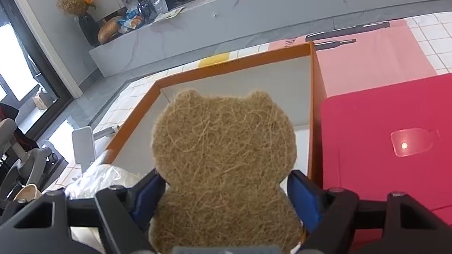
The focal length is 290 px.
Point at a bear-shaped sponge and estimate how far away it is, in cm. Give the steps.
Pixel: (224, 141)
Opposite edges: (160, 173), (290, 171)
Apparent span = sqrt((290 - 160)^2 + (173 - 171)^2) = 130 px
Real span ≈ 5.3 cm
Depth = focal length * real span / apparent span = 290 * 5.3 / 130 = 11.8 cm
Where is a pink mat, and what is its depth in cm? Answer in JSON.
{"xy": [377, 53], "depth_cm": 42.0}
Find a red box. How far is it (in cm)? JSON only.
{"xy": [415, 148], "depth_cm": 13.9}
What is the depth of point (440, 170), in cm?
12.0
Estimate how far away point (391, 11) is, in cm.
135.9
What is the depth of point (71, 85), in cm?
234.8
